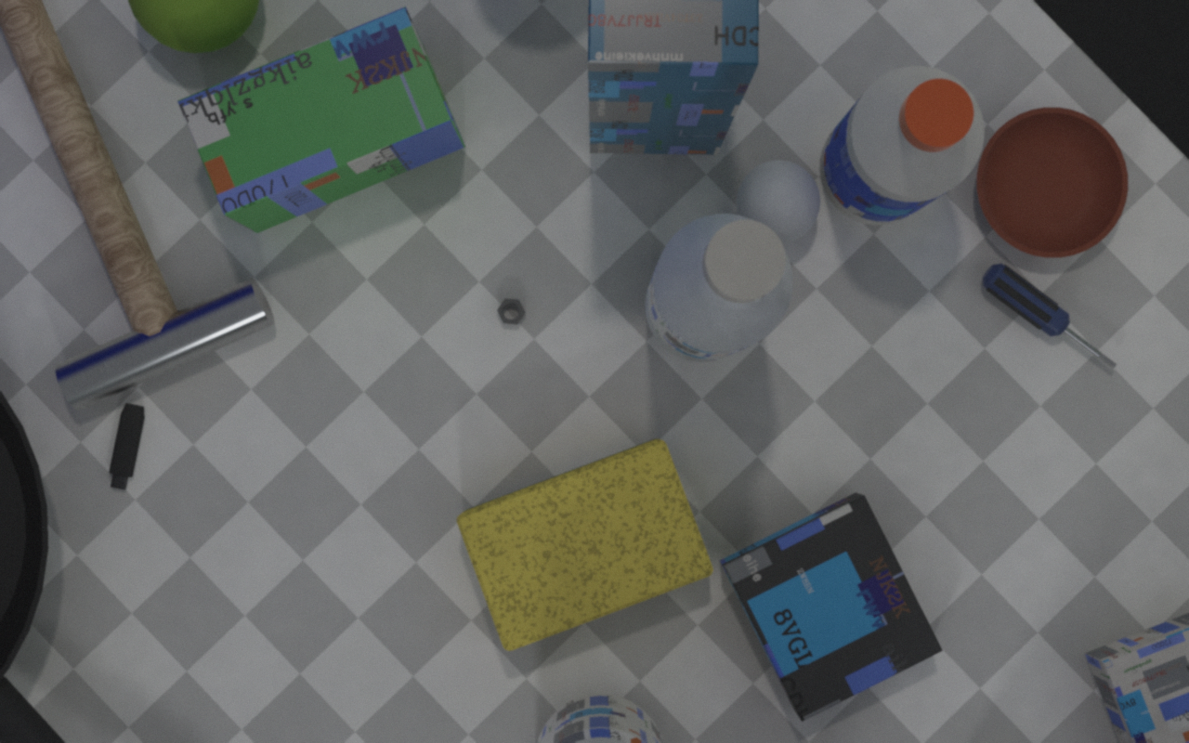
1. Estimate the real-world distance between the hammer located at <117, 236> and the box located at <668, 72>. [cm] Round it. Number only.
32
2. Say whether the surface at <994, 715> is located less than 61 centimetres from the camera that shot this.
no
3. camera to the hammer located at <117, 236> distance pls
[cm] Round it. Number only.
76
